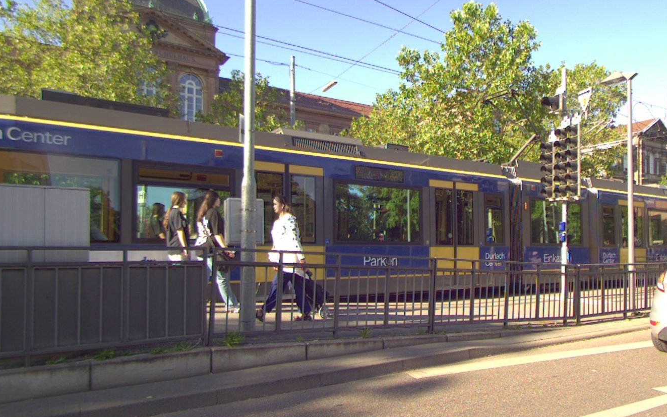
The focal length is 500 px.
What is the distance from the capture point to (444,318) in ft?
21.1

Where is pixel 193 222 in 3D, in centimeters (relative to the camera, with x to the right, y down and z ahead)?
(-193, 20, 718)

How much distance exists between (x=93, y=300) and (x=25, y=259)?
59cm

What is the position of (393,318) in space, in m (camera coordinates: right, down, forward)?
(0.89, 1.55, 7.12)

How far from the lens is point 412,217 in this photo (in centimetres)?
1083

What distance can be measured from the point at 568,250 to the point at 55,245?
1282cm

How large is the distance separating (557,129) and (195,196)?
8566 millimetres

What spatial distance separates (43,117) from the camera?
7700 millimetres

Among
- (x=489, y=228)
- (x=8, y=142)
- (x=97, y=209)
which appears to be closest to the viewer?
(x=8, y=142)

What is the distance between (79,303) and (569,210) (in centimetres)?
1280

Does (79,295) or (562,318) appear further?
(562,318)

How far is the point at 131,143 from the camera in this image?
27.0 feet

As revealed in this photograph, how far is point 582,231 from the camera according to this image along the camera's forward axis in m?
14.0

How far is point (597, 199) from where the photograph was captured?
14.4 metres

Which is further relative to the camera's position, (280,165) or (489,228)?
(489,228)

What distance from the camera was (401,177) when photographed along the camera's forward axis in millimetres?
10777

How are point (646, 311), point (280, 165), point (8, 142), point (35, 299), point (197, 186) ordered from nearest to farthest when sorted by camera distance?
point (35, 299)
point (646, 311)
point (8, 142)
point (197, 186)
point (280, 165)

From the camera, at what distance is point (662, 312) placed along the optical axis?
5652mm

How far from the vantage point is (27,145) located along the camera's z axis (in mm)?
7591

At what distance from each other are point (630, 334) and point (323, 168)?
6.04 meters

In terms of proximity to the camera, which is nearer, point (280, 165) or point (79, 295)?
point (79, 295)

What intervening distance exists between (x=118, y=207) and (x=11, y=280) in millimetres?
3971

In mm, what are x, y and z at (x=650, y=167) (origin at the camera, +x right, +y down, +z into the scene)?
(46672, -5881, 69049)
